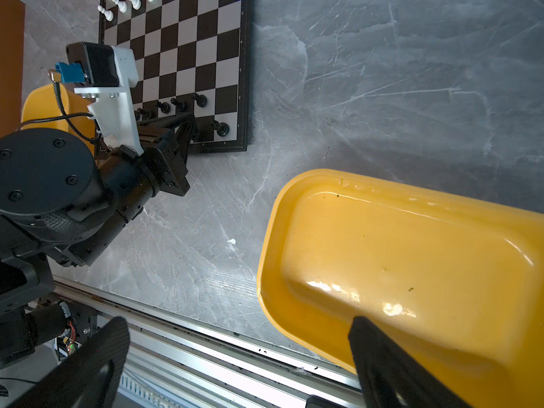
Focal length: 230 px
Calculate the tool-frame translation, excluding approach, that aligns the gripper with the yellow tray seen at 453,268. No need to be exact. It's 22 centimetres to the right and 7 centimetres down.
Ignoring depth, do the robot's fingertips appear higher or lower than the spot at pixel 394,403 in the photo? The robot's fingertips are higher in the photo.
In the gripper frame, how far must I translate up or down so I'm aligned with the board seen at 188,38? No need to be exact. Shift 13 centimetres up to line up.
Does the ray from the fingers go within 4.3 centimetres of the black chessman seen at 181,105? no
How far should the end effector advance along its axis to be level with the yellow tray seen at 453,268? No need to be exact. Around 11 centimetres forward.
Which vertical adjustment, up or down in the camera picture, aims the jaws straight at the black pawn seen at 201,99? In the picture, up.
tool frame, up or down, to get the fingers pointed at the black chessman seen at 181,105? Shift up.
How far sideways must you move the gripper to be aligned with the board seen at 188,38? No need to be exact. About 7 centimetres to the left.
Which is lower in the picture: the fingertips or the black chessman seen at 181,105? In the picture, the fingertips appear lower than the black chessman seen at 181,105.
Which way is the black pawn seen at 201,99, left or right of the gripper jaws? My answer: left.
